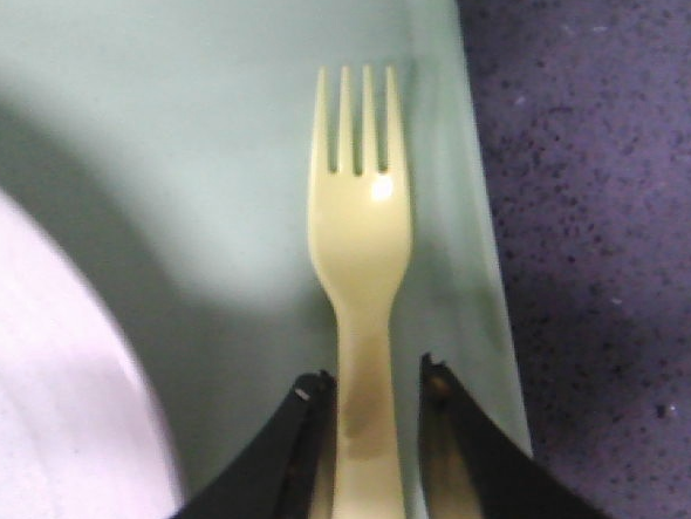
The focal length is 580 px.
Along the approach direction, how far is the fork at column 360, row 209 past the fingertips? Around 3.7 cm
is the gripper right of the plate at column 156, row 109 Yes
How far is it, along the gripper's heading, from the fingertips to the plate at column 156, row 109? Around 4.6 cm
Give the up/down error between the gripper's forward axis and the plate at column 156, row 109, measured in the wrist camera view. Up: 5.5 cm
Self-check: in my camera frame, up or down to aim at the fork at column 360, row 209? Up
